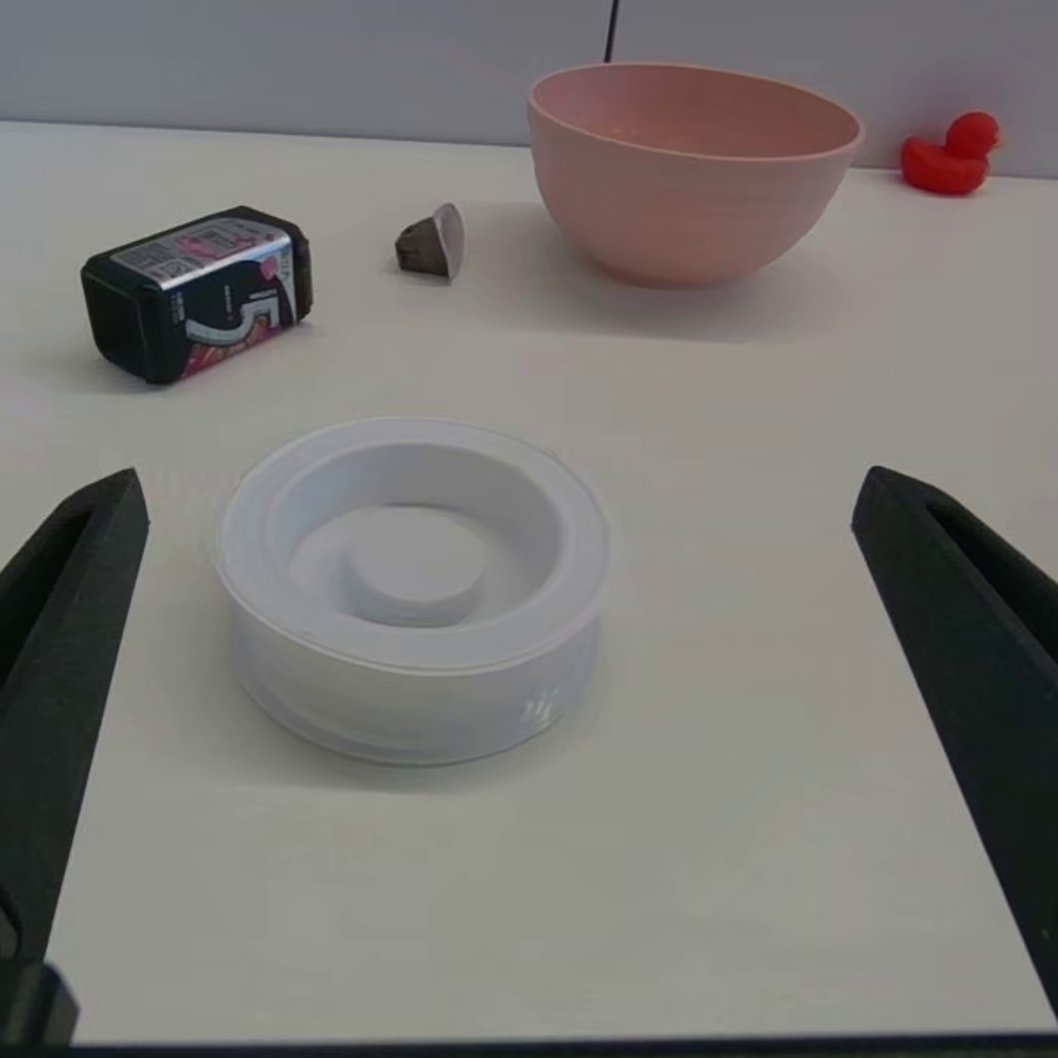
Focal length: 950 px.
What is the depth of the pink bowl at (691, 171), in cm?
39.7
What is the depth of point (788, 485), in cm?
32.6
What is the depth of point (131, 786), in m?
0.222
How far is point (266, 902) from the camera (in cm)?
20.1
